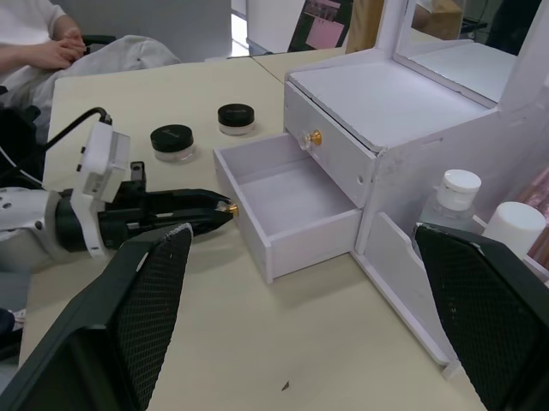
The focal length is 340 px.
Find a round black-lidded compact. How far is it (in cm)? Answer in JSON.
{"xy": [172, 140], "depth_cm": 40.9}
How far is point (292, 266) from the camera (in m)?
0.28
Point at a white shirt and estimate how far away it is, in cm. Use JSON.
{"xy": [27, 20], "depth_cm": 99.4}
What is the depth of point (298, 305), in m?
0.27
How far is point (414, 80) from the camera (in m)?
0.32
